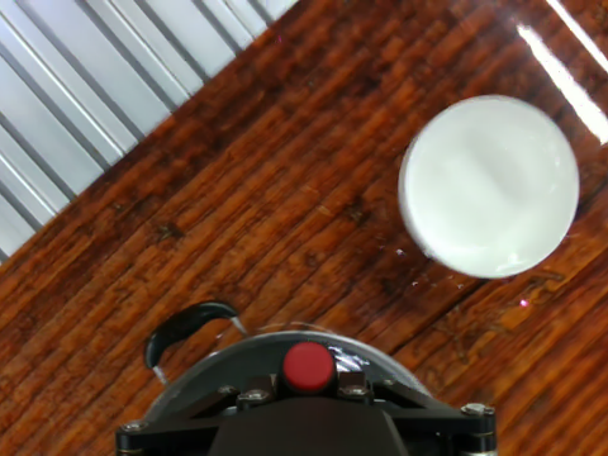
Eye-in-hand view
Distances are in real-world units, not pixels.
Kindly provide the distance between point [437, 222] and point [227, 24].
~27 cm
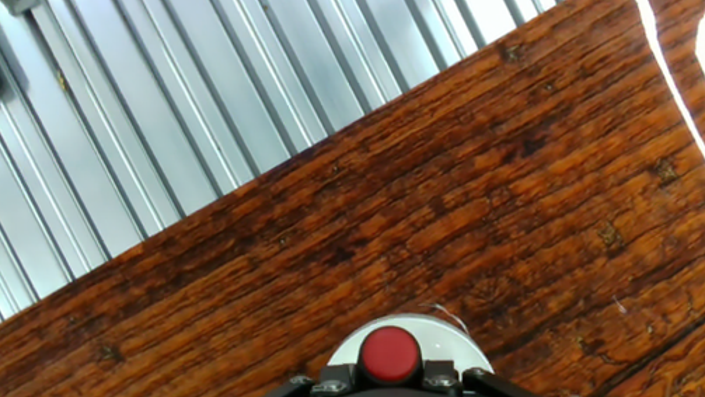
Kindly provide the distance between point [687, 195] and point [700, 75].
~11 cm
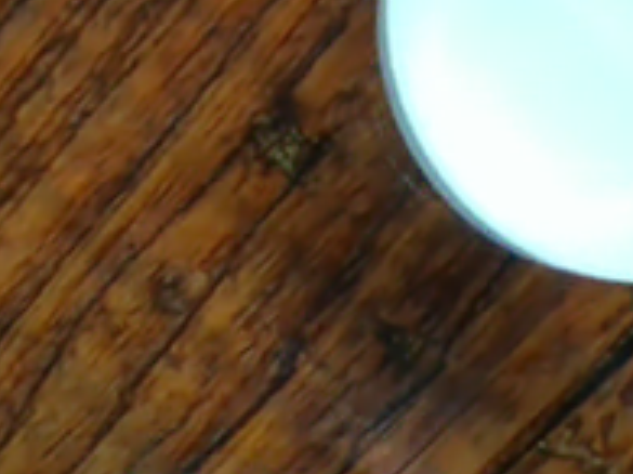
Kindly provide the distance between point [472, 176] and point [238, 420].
~11 cm
